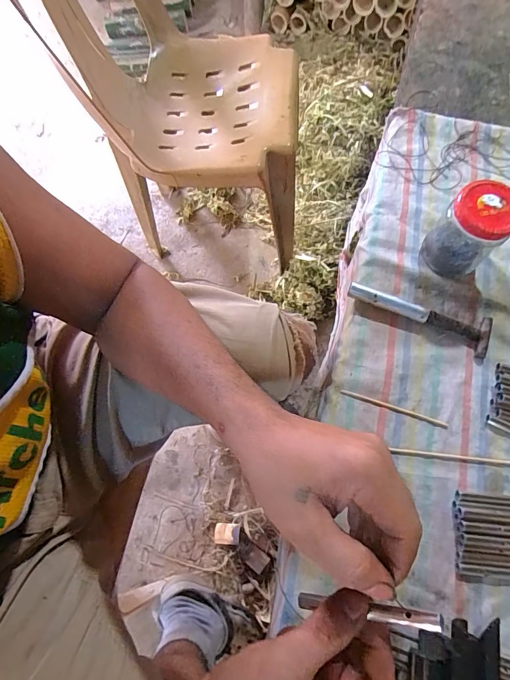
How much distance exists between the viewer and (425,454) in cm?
37.4

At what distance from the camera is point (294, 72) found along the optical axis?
76.8 cm

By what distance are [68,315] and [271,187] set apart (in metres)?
0.530

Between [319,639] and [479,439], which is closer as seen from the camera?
[319,639]

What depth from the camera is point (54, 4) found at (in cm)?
59.4

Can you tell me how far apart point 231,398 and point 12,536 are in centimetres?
31.0

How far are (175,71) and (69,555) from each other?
929 mm

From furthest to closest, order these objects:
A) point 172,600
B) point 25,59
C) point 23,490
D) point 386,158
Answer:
point 25,59, point 172,600, point 386,158, point 23,490

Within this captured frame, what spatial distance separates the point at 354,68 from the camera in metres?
1.124

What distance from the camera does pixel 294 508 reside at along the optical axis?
207mm

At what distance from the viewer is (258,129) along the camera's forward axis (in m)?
0.730

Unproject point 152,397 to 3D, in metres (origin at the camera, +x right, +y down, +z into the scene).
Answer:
(-0.114, 0.064, 0.410)

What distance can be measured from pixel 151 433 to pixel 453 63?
2.265 ft

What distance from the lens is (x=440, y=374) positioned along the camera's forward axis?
399 mm

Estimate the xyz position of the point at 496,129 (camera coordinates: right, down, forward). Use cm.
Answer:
(32.5, -28.4, 49.7)

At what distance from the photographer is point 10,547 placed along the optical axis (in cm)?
37.8

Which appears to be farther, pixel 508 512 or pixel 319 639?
pixel 508 512

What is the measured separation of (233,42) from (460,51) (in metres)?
0.452

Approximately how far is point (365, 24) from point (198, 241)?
3.142 ft

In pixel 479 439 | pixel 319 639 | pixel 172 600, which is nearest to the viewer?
pixel 319 639

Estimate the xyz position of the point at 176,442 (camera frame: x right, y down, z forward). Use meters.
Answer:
(-0.195, 0.255, 0.917)

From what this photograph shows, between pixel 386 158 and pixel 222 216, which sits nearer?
pixel 386 158

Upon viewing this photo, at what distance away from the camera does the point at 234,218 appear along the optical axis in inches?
44.25
